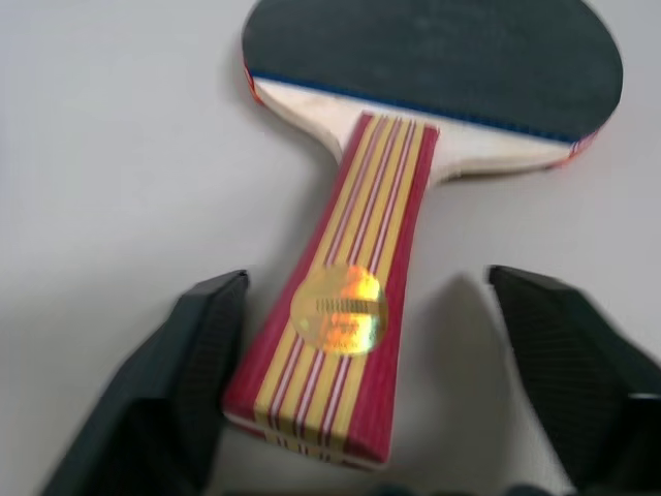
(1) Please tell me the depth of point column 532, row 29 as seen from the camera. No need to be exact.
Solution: 15 centimetres
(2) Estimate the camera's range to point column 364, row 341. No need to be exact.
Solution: 8 centimetres
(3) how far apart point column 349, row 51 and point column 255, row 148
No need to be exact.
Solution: 5 centimetres
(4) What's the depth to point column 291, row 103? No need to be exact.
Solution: 14 centimetres
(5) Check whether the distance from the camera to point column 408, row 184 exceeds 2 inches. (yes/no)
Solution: Yes
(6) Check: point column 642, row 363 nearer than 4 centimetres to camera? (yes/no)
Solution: No
